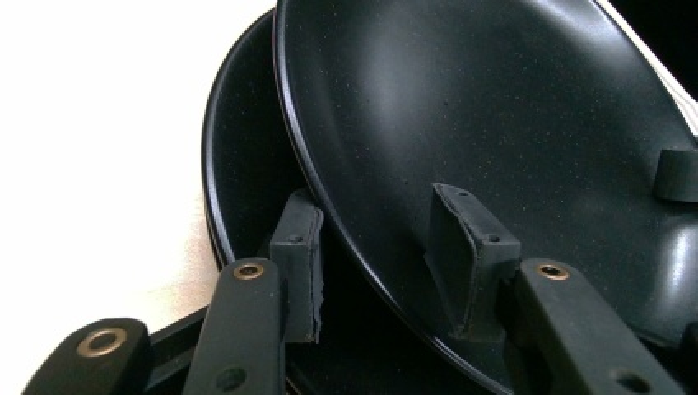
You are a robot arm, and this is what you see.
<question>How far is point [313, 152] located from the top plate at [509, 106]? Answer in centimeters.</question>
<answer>Around 11.2 cm</answer>
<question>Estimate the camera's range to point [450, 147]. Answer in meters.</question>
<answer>Around 0.133 m</answer>
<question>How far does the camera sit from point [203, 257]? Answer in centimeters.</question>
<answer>Around 12.6 cm</answer>
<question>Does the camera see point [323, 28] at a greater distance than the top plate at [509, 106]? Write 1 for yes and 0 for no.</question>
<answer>0</answer>
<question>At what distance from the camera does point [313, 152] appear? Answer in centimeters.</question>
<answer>Around 9.3 cm</answer>
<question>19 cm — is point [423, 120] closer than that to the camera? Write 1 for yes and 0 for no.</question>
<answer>1</answer>
